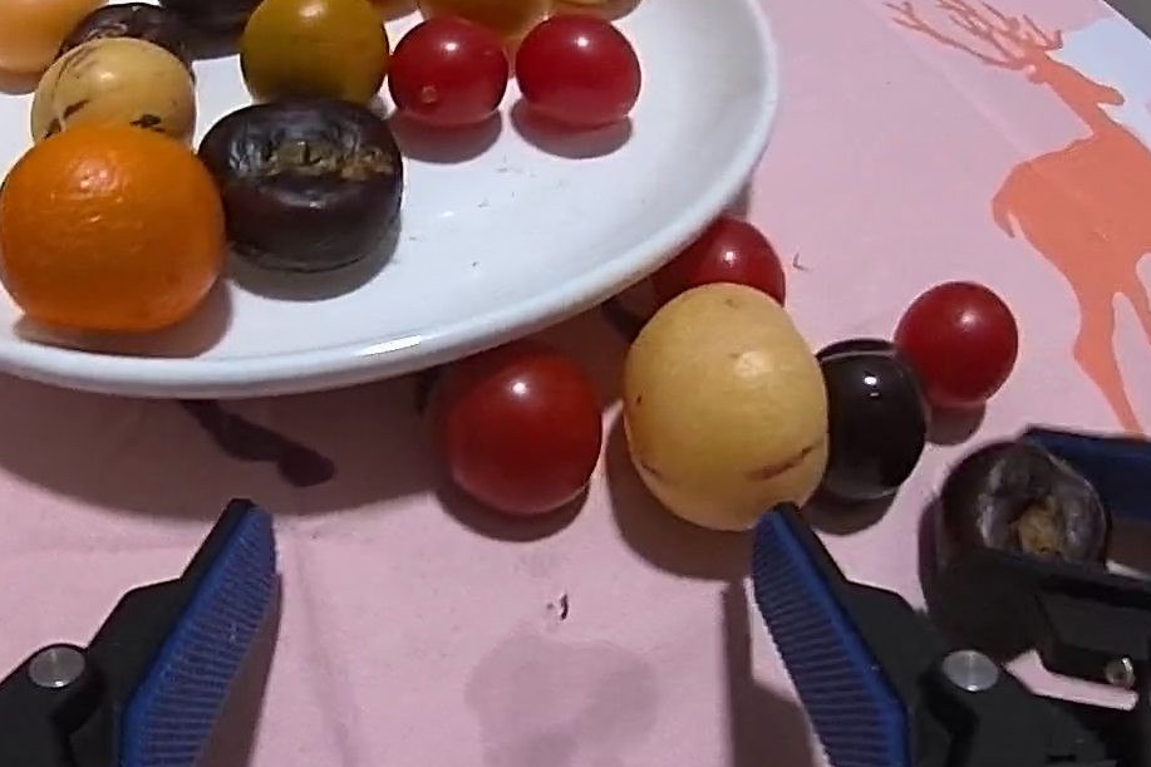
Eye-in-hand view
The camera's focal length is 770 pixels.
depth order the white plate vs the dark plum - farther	The white plate
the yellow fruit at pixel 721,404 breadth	34mm
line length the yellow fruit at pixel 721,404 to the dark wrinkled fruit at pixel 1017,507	68mm
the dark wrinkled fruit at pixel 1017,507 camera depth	119mm
